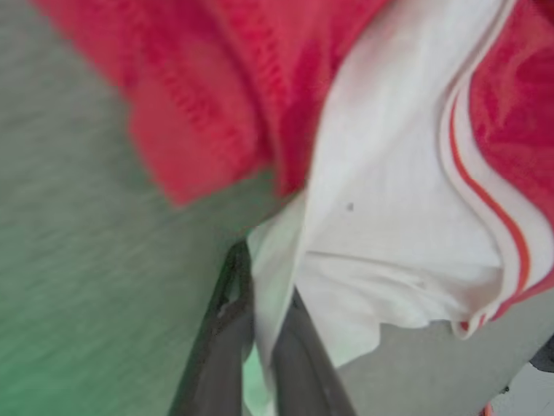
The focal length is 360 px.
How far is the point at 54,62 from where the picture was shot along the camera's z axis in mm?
68

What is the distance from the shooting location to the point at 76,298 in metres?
0.078

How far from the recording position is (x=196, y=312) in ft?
0.298

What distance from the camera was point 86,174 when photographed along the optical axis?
0.243 feet

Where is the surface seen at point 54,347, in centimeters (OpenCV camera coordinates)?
(-5.1, 3.2, 7.9)

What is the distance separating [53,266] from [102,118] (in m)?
0.034

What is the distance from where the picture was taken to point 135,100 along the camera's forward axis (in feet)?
0.249

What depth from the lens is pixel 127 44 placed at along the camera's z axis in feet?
0.242

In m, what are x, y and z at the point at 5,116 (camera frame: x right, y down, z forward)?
(-0.054, -0.018, 0.066)

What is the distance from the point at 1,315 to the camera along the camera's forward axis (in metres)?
0.073

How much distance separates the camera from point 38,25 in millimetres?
66

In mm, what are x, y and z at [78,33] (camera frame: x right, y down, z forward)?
(-40, -36, 69)

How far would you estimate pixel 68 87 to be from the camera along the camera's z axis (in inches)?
2.75
